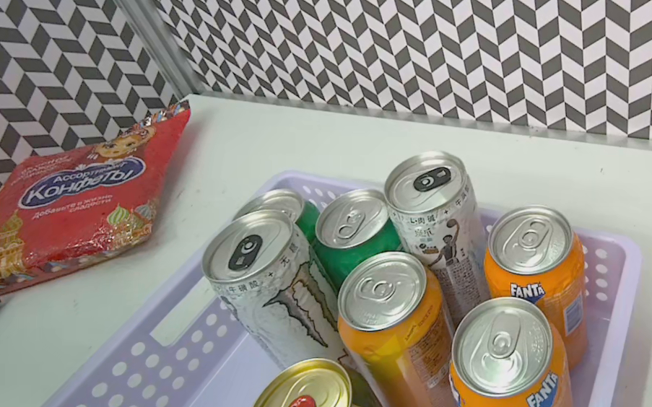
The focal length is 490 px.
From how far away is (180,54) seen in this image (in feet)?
2.87

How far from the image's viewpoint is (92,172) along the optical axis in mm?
690

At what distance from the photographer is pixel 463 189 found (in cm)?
29.9

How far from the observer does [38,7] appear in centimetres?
76.9

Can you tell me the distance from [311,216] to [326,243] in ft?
0.13

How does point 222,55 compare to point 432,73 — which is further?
point 222,55

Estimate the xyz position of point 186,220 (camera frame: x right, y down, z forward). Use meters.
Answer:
(-0.143, 0.016, 0.633)

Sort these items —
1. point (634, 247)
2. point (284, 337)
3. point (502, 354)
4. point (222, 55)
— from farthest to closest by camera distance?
1. point (222, 55)
2. point (284, 337)
3. point (634, 247)
4. point (502, 354)

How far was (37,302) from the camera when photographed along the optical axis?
2.043ft

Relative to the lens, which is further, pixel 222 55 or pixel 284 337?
pixel 222 55

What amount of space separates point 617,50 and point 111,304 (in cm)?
55.8

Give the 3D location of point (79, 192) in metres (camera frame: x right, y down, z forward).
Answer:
(-0.254, -0.015, 0.663)

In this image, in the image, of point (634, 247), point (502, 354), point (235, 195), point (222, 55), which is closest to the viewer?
point (502, 354)

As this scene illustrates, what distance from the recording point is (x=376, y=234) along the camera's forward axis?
0.34 m

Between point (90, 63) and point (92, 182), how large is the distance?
23.3 centimetres

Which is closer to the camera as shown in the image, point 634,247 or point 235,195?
point 634,247

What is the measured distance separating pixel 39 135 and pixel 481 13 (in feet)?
2.01

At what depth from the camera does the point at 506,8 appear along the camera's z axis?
1.548 ft

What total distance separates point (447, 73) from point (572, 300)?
357mm

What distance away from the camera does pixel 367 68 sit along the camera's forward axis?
2.105ft

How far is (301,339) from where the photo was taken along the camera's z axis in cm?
34.6

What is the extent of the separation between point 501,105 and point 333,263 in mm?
316

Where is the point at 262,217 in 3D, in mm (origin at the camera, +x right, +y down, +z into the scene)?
(-36, 8, 349)
